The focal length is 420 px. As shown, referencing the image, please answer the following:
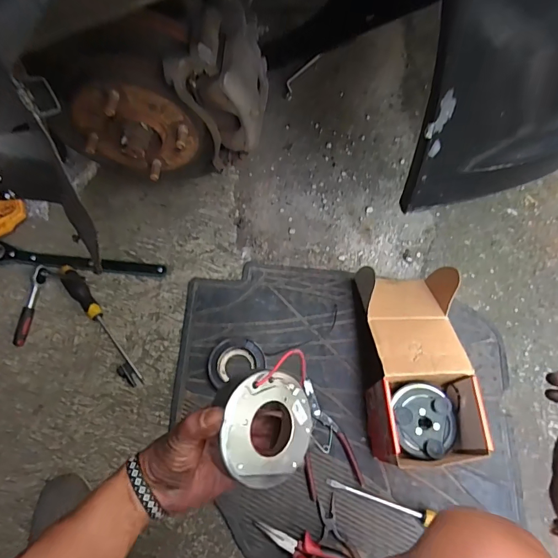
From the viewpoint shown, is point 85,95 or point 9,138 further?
point 85,95

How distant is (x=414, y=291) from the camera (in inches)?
29.52

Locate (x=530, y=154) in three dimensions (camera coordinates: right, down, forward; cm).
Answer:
(28.0, -13.8, 46.3)

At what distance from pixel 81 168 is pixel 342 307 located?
58.2 cm

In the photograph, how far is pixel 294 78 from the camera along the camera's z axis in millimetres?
939

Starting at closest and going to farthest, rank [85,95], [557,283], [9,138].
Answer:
1. [9,138]
2. [85,95]
3. [557,283]

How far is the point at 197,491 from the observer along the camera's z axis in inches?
14.85

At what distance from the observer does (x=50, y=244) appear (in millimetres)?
808

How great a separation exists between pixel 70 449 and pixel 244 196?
550 mm

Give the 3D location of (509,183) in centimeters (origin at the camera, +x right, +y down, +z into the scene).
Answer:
(27.0, -11.1, 48.7)

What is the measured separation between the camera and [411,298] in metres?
0.731

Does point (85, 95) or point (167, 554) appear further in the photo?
point (167, 554)

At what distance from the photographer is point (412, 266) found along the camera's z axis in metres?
0.797

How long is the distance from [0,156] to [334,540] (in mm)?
644

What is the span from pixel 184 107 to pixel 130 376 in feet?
1.510

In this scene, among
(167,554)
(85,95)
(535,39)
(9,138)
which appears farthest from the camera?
(535,39)

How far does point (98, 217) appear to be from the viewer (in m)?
0.810

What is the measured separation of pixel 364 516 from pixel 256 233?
0.525m

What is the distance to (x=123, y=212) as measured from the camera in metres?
0.822

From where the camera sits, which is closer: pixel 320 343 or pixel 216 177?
pixel 320 343

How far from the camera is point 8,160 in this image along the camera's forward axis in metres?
0.350

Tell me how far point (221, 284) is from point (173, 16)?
454mm

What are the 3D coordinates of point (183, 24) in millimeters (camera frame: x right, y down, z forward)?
(-93, -249, 407)
